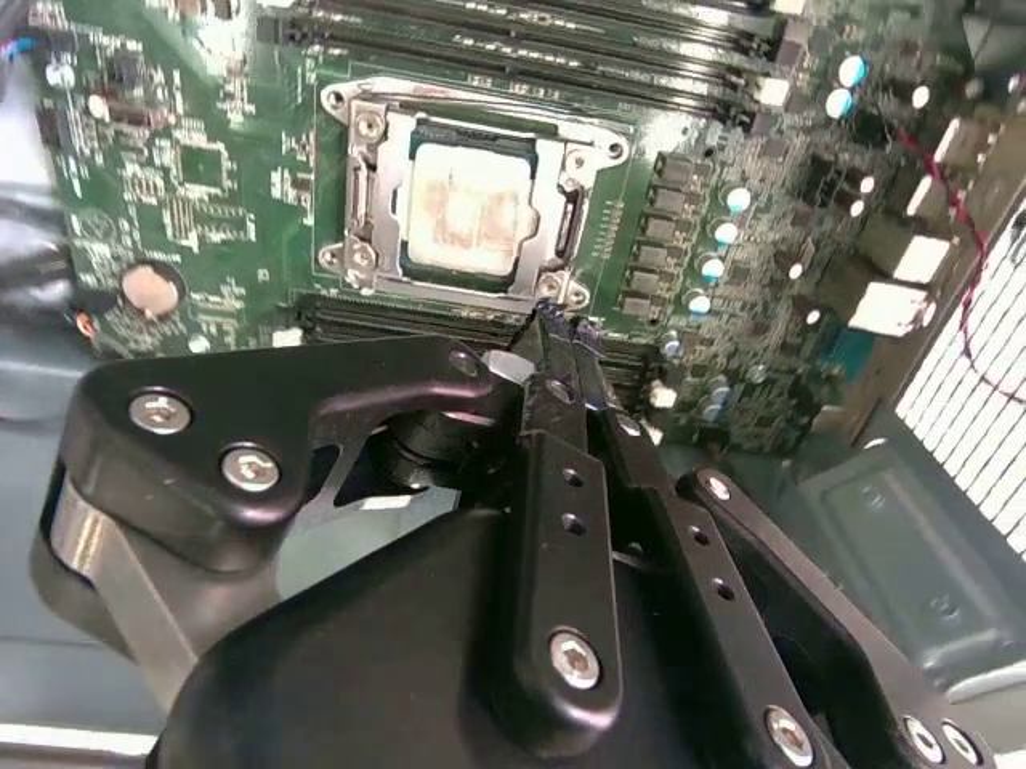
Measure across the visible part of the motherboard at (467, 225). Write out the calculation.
Physical size ≈ 29.8 cm
Opposite edges: (68, 225), (919, 225)
Apparent size = 919 - 68 = 851 px
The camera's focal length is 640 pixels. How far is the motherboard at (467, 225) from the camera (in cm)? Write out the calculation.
Distance = focal length · physical size / apparent size = 640 · 29.8 / 851 = 22.4 cm
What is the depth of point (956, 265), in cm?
20.7
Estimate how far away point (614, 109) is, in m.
0.208
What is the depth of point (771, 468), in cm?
28.3
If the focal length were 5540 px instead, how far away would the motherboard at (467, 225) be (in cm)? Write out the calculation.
Distance = focal length · physical size / apparent size = 5540 · 29.8 / 851 = 194.0 cm
